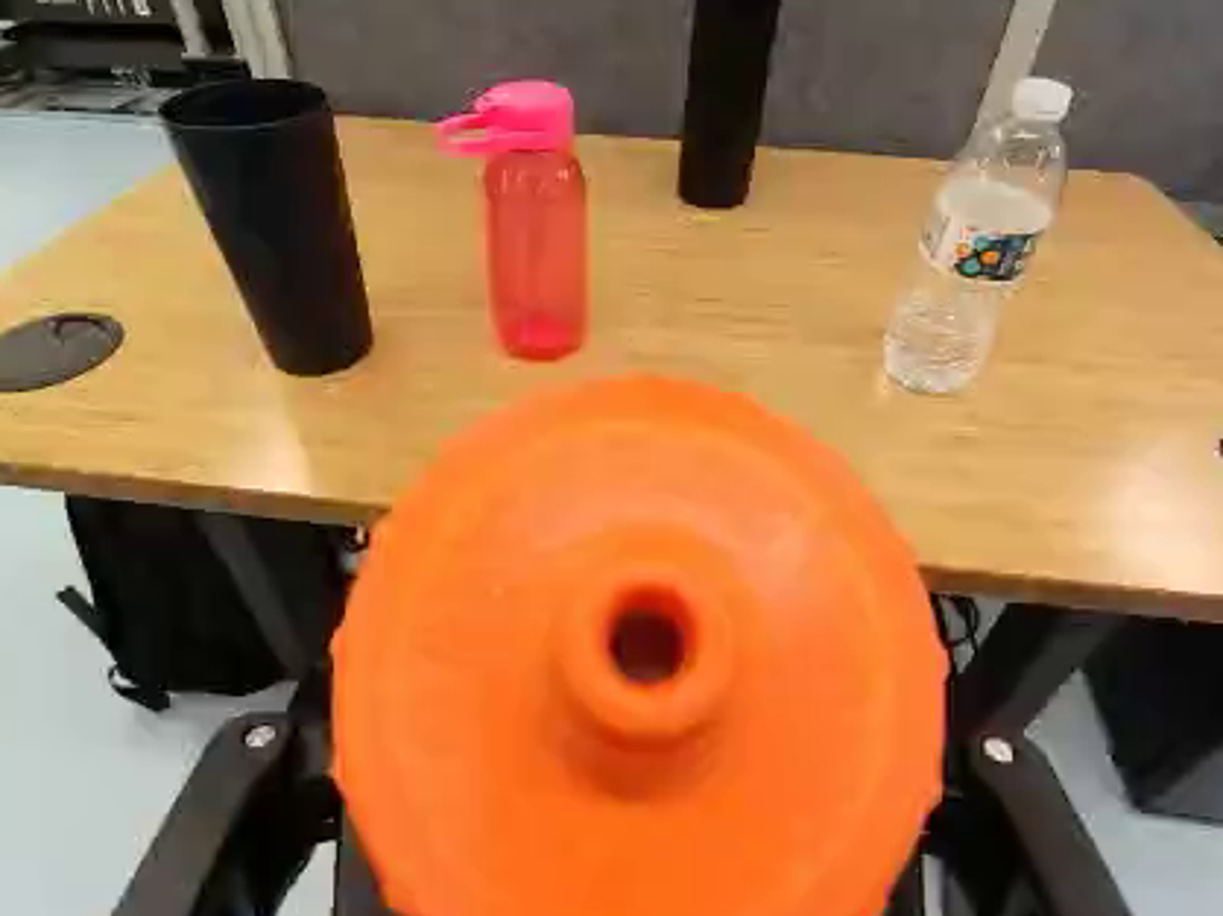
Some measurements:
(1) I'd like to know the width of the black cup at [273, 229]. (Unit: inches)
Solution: 3.0 in.
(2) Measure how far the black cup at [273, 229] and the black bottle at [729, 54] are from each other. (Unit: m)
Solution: 0.405 m.
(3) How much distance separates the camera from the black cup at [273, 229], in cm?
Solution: 39.6 cm.
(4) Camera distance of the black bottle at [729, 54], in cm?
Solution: 59.4 cm.
